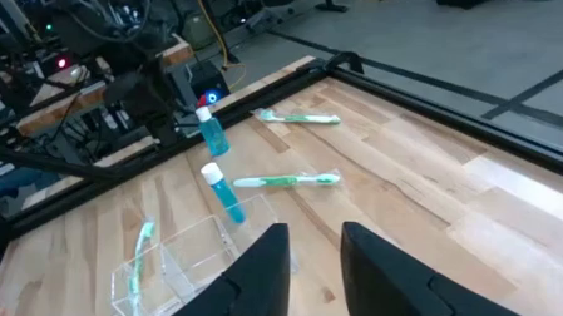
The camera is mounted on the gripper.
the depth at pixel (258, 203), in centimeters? Approximately 58.2 cm
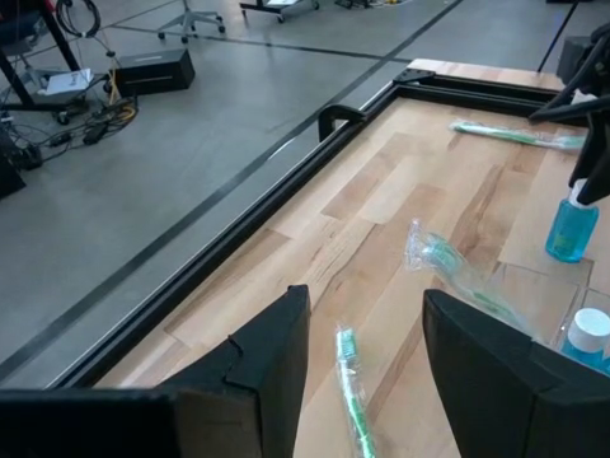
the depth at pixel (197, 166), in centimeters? Approximately 232.3 cm
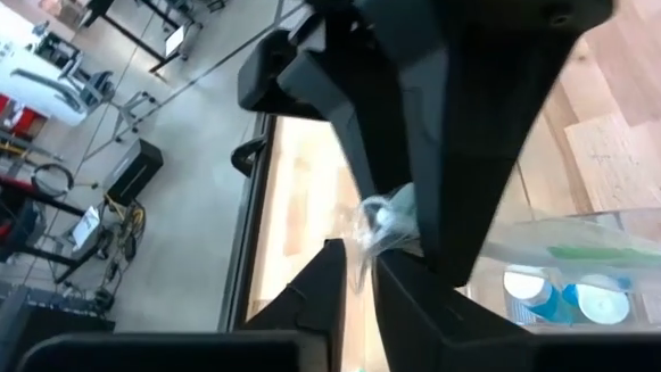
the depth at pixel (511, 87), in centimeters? Approximately 9.2 cm
